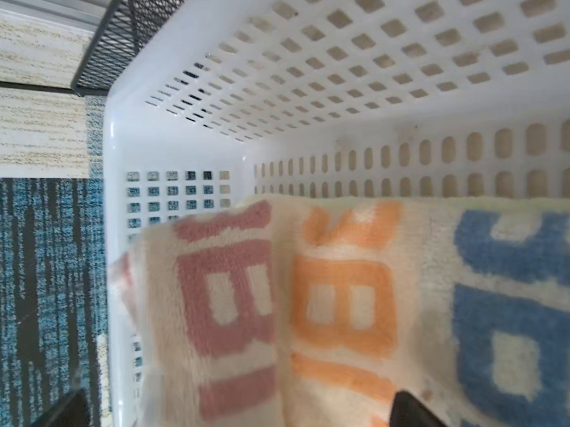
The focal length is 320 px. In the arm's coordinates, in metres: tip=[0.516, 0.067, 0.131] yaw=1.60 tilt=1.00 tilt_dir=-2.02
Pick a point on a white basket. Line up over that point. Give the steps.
White basket: pixel (553, 101)
Going straight down, the gripper lands at: (345, 326)
Error right in the picture ≈ 0.049 m
Error up in the picture ≈ 0.080 m
Picture right, in the arm's axes = (cos(yaw), sin(yaw)) = (cos(1.60), sin(1.60)) = (-0.029, 1.000)
Picture up, in the arm's axes = (-sin(yaw), cos(yaw)) = (-1.000, -0.029)
Move = error right × picture right + error up × picture up = 0.049 × (-0.029, 1.000) + 0.080 × (-1.000, -0.029) = (-0.081, 0.047) m
New position = tip + move = (0.516, 0.067) + (-0.081, 0.047) = (0.435, 0.114) m
Distance to move = √((-0.081)² + 0.047²) = 0.094 m
Lined up before the move (within 0.02 m)? 0.094 ≥ 0.02, so no
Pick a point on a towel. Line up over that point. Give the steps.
Towel: pixel (527, 312)
Going straight down, the gripper lands at: (345, 326)
Error right in the picture ≈ 0.054 m
Error up in the picture ≈ 0.022 m
Picture right, in the arm's axes = (cos(yaw), sin(yaw)) = (cos(1.60), sin(1.60)) = (-0.029, 1.000)
Picture up, in the arm's axes = (-sin(yaw), cos(yaw)) = (-1.000, -0.029)
Move = error right × picture right + error up × picture up = 0.054 × (-0.029, 1.000) + 0.022 × (-1.000, -0.029) = (-0.024, 0.053) m
New position = tip + move = (0.516, 0.067) + (-0.024, 0.053) = (0.492, 0.120) m
Distance to move = √((-0.024)² + 0.053²) = 0.058 m
Lined up before the move (within 0.02 m)? 0.058 ≥ 0.02, so no
